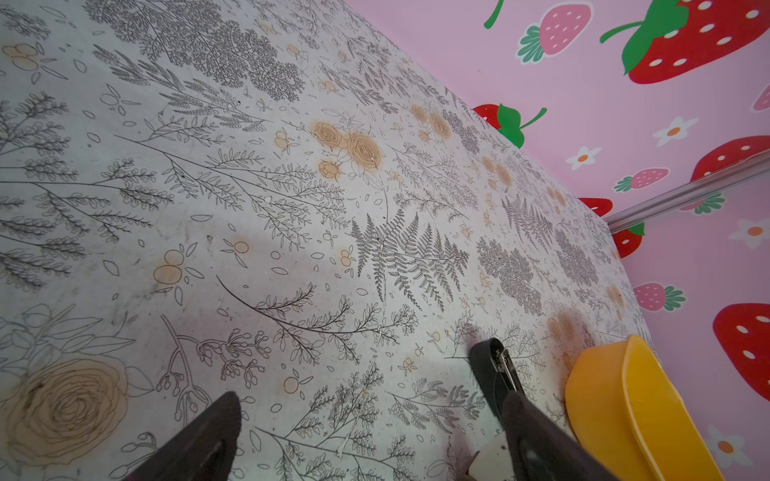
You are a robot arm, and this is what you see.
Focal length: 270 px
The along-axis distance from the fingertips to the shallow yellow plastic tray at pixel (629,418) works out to 3.9 inches.
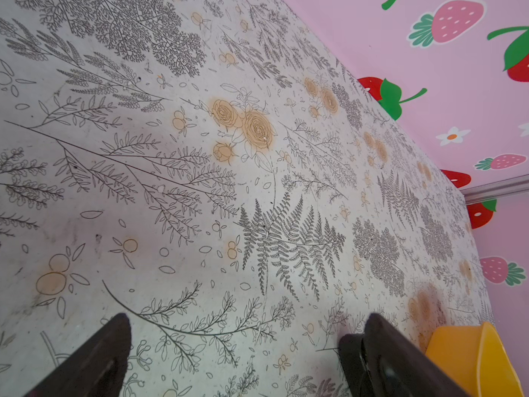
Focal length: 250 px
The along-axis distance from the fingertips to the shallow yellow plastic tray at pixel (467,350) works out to 4.9 inches.
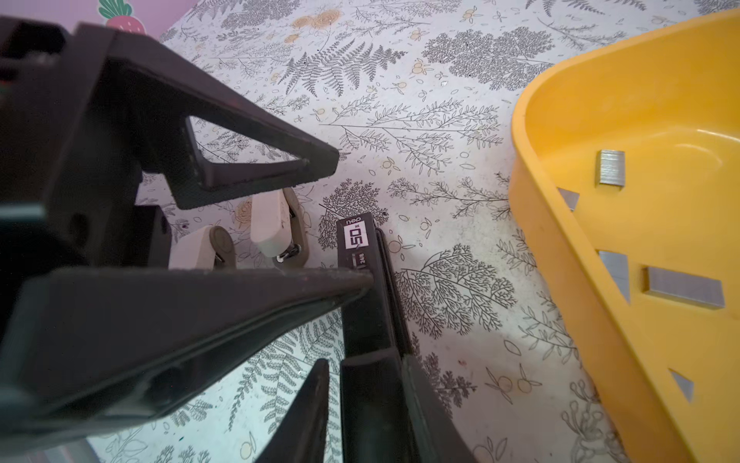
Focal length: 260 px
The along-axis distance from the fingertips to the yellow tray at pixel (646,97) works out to 4.2 inches.
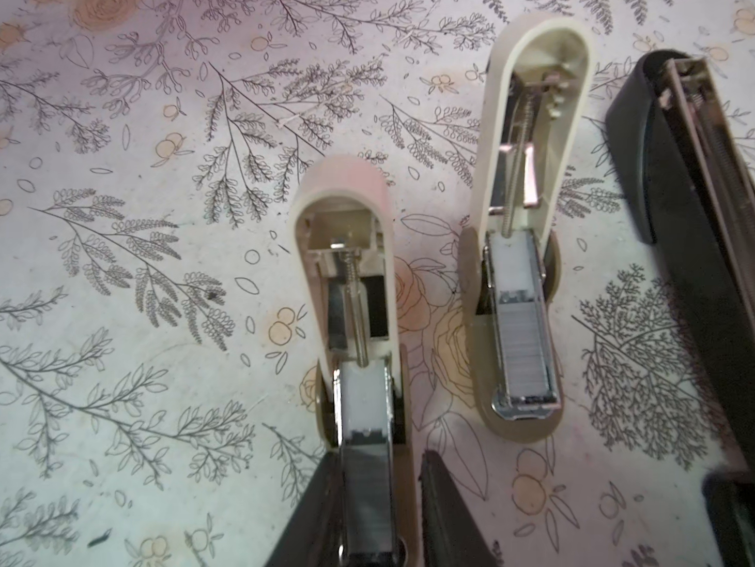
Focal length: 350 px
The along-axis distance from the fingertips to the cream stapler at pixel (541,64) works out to 1.4 inches.
